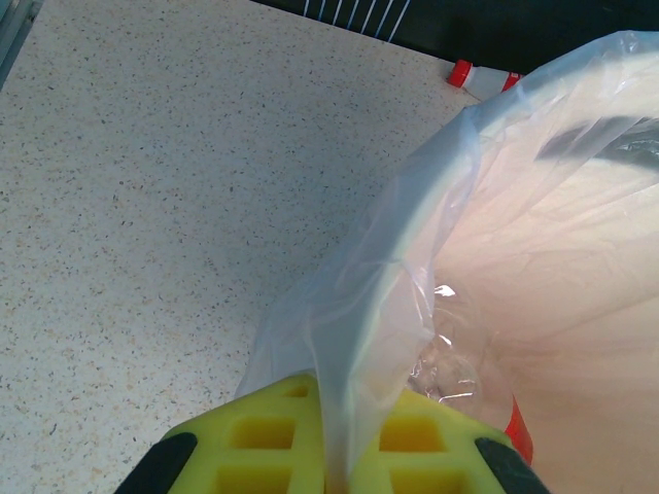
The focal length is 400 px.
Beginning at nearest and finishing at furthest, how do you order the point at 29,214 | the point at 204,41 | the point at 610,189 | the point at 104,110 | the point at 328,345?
1. the point at 328,345
2. the point at 610,189
3. the point at 29,214
4. the point at 104,110
5. the point at 204,41

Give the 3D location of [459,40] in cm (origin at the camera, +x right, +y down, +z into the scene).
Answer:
(16.2, -25.7, 49.6)

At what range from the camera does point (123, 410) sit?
31.4 centimetres

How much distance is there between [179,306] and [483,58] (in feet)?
1.557

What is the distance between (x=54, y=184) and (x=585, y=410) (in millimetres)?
446

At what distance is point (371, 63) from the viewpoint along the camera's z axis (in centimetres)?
48.5

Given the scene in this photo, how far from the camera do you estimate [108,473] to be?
0.300 metres

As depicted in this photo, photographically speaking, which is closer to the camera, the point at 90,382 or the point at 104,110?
the point at 90,382

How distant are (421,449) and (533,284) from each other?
0.176 m

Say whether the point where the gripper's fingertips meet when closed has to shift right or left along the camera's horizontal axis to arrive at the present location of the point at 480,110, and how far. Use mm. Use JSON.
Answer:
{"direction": "right", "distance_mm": 38}

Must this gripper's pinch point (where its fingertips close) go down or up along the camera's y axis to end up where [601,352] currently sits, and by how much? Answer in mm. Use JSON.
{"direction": "down", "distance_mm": 28}

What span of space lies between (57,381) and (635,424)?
15.70 inches

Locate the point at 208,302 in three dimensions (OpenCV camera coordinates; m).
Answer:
(-0.107, 0.049, 0.355)

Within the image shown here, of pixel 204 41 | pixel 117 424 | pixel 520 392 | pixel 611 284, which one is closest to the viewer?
pixel 611 284

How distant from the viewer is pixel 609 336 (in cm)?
22.5

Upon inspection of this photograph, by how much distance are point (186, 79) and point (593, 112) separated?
15.61 inches

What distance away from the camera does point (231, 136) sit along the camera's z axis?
1.341 ft

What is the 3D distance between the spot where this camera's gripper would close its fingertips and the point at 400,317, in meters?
0.029

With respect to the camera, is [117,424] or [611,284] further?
[117,424]

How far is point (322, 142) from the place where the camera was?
1.423 feet

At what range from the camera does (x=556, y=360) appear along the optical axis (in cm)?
25.0

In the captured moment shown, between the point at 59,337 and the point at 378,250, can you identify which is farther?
the point at 59,337

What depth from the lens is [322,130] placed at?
0.438 metres

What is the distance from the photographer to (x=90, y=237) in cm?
34.6

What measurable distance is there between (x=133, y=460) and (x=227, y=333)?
0.384 ft

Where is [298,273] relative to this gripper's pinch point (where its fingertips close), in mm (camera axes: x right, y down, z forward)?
(-31, -9, 290)

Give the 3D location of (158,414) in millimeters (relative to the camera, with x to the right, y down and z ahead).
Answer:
(-138, 135, 319)
